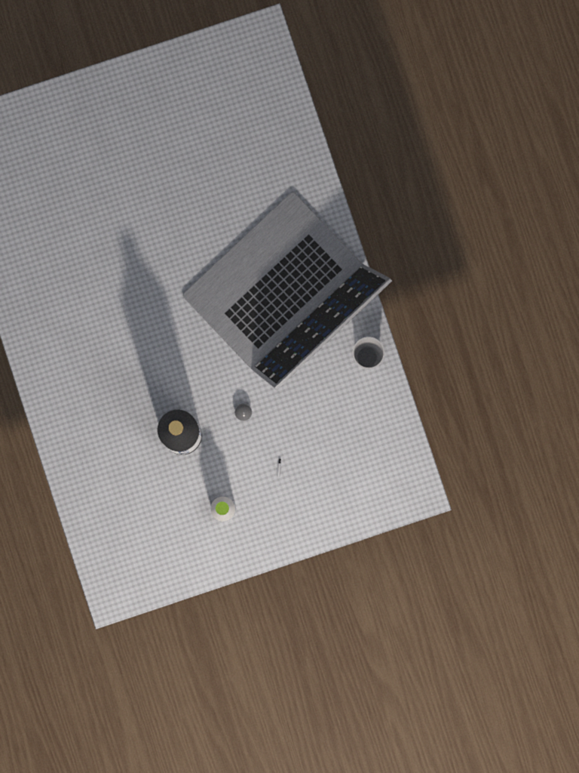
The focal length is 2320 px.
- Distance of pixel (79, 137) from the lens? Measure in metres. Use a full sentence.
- The distance from the camera to pixel (79, 137) is 5.31 m.
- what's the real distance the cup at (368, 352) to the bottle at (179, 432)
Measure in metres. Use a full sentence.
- The segment joining the cup at (368, 352) and the bottle at (179, 432) has a length of 0.55 m.
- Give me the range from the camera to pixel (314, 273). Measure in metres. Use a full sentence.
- The camera is separated from pixel (314, 273) by 5.28 m.
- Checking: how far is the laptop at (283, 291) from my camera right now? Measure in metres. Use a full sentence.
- In camera coordinates, the laptop at (283, 291) has a depth of 5.27 m.
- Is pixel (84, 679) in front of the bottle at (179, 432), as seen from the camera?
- No.
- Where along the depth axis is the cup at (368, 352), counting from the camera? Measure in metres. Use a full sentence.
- The camera sees the cup at (368, 352) at a depth of 5.27 m.
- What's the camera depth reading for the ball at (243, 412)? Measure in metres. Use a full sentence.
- Relative to the camera, the ball at (243, 412) sits at a depth of 5.23 m.
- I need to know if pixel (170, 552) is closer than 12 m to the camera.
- Yes.
